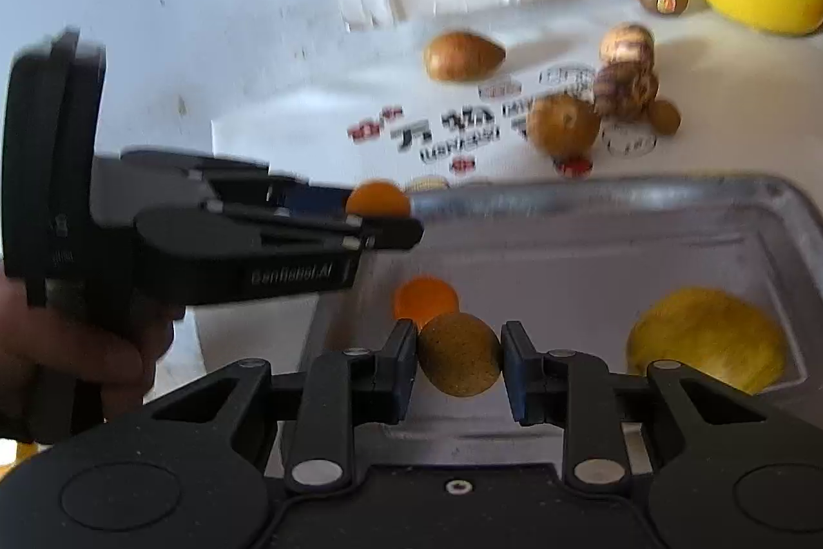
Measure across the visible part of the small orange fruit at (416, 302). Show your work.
Physical size ≈ 3.3 cm
Opposite edges: (393, 315), (450, 286)
Apparent size = √((450 − 393)² + (315 − 286)²) = 64 px
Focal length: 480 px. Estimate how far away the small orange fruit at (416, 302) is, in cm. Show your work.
Distance = focal length × physical size ÷ apparent size = 480 × 3.3 ÷ 64 = 24.8 cm
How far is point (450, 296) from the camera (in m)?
0.240
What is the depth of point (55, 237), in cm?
11.3
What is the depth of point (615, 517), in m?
0.047
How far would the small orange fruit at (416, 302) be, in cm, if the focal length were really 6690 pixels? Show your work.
Distance = focal length × physical size ÷ apparent size = 6690 × 3.3 ÷ 64 = 345.0 cm
